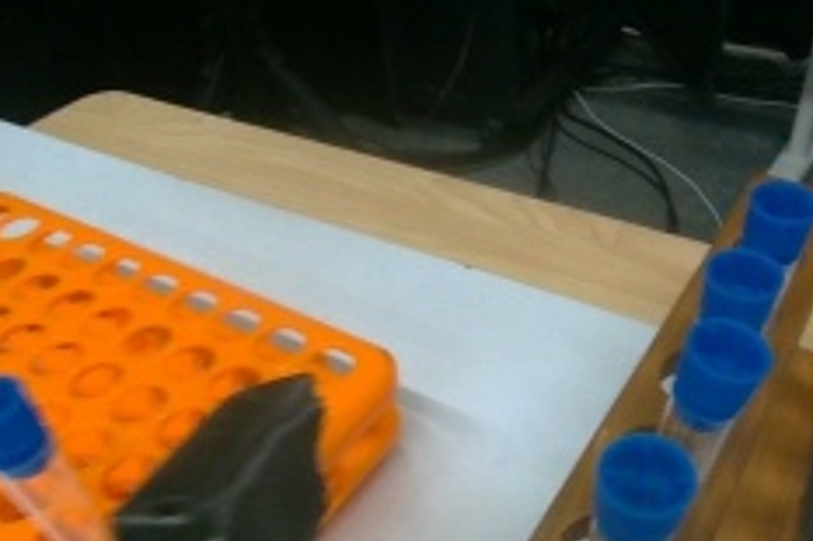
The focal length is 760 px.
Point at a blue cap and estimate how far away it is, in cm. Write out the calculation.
Location: (643, 465)
Endpoints: (594, 493), (692, 493)
Size in the image = 692 - 594 = 98 px
Real size ≈ 1.6 cm
Depth = focal length * real size / size in the image = 760 * 1.6 / 98 = 12.4 cm
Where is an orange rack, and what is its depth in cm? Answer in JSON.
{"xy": [12, 291], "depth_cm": 29.7}
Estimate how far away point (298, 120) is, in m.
1.54
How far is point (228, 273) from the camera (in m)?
0.38
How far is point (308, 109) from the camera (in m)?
1.50
